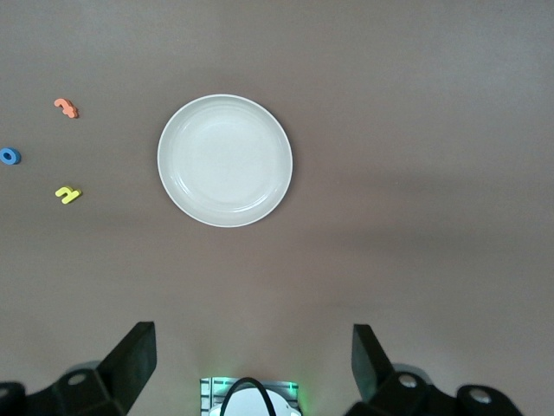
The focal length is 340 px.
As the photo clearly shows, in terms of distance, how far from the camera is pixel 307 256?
0.572 m

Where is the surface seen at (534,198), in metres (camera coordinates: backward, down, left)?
(-0.537, -0.017, -0.413)

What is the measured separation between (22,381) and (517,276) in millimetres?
966

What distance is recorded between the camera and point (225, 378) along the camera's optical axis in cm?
66.5

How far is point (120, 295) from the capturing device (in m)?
0.599

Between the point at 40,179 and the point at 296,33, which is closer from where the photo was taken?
the point at 296,33

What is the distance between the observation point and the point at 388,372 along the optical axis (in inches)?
4.43

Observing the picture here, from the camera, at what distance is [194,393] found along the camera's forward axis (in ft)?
2.226

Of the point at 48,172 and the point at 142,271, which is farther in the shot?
the point at 142,271

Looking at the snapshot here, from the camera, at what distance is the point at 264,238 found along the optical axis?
561 millimetres

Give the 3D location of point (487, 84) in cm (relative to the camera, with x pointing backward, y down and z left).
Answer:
(-47.8, -18.0, -30.0)

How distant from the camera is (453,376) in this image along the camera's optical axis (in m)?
0.664

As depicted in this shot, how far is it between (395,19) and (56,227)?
0.610 meters

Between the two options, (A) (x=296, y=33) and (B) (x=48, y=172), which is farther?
(B) (x=48, y=172)

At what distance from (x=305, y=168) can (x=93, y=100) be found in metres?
0.328

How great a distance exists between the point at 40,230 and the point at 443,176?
0.665 meters

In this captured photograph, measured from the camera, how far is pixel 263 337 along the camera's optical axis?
63.1 cm
